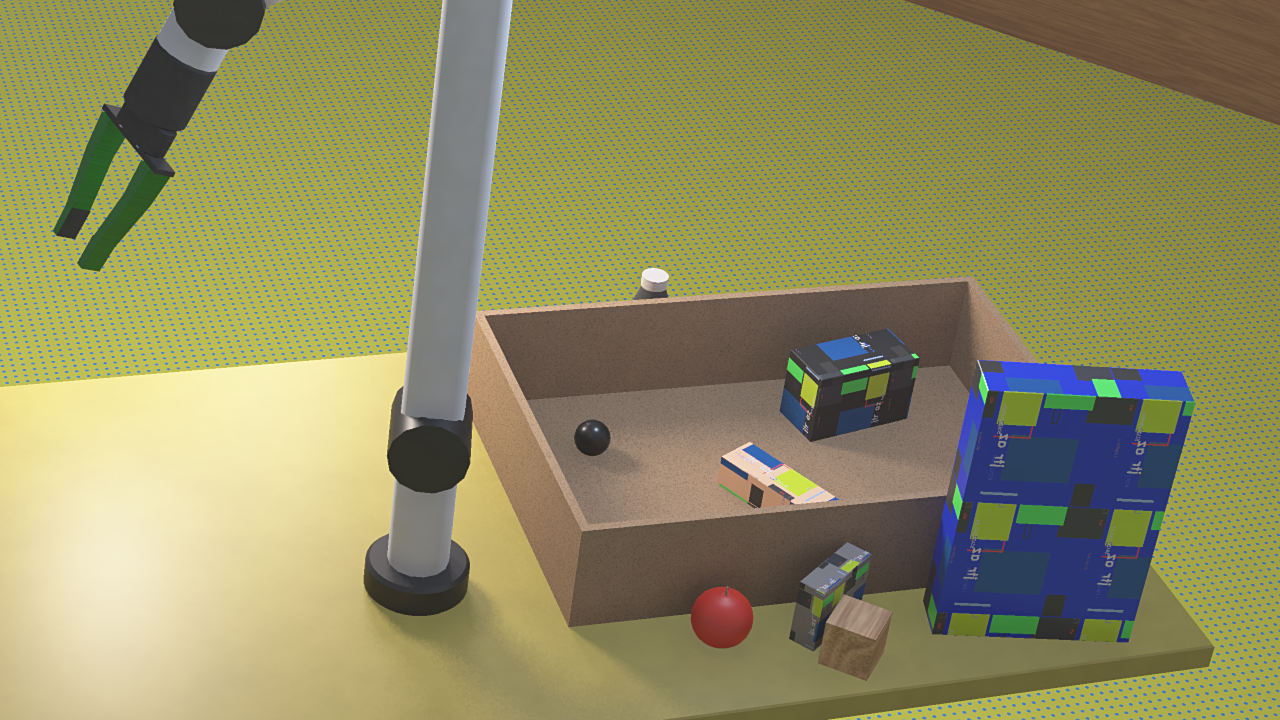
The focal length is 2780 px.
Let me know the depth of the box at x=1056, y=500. 2.76 m
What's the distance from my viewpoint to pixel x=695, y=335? 3.13 m
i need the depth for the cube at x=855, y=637 2.74 m
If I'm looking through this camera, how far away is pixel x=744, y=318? 3.13 m
